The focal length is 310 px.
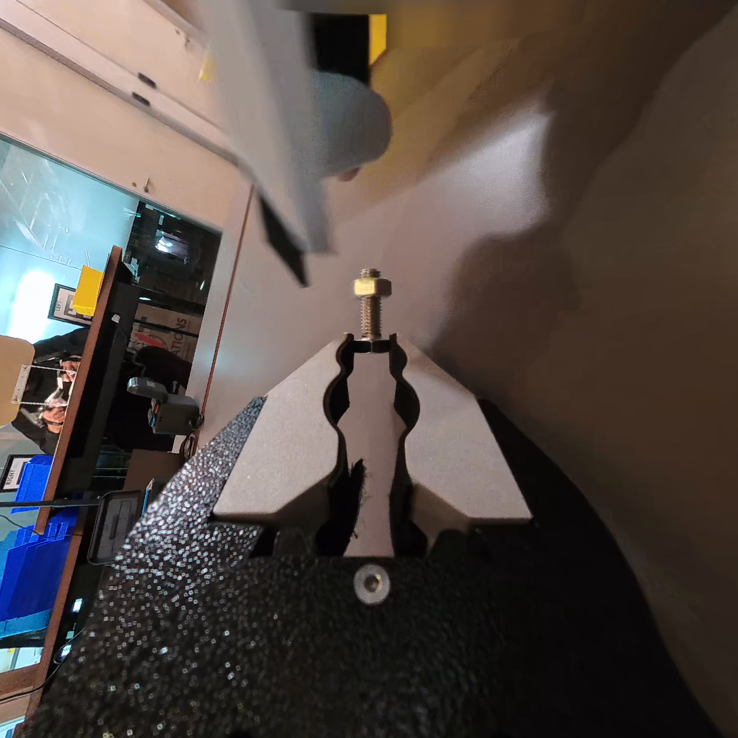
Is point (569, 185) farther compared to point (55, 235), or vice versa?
point (55, 235)

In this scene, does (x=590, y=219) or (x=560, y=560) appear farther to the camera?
(x=590, y=219)

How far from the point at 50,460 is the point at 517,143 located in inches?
84.86

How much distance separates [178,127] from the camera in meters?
3.501

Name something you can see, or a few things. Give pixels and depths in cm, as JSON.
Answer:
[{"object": "hex nut", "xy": [372, 286], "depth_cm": 13.3}, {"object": "steel bolt", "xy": [371, 317], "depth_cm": 13.7}]

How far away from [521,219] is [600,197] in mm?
26

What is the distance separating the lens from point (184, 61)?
356.6 cm

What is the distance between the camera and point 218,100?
368.7cm

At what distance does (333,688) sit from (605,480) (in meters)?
0.084

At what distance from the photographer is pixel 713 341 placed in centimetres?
7.5

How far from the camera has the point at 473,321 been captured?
0.128 metres

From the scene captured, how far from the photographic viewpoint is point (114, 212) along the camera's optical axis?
3.174 meters

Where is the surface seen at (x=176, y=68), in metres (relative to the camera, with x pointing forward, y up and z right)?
(3.498, 3.393, -2.178)

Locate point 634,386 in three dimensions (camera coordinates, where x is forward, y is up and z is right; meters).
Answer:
(0.085, -0.005, 0.073)

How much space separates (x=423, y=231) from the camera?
0.536 ft

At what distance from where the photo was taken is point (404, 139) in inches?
7.69

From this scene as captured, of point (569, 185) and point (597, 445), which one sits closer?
point (597, 445)

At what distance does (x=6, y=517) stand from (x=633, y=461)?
422.7 cm
